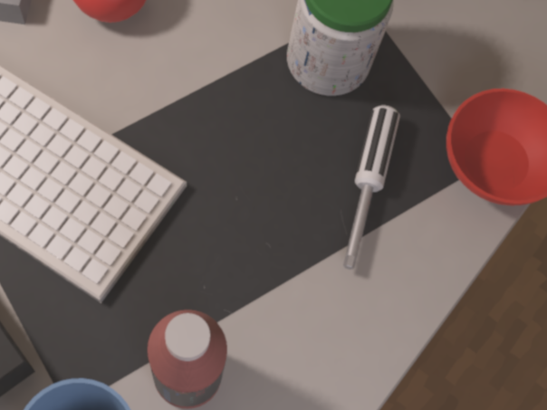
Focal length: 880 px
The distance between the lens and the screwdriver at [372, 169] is 30.8 inches.
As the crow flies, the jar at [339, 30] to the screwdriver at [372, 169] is 5.1 inches.
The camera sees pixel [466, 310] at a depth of 59.7 inches.
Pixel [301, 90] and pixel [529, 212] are 34.7 inches apart.
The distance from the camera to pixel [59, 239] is 29.3 inches.
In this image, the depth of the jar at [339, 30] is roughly 28.7 inches.
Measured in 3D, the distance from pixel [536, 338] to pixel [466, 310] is 4.9 inches.
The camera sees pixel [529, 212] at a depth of 62.7 inches.
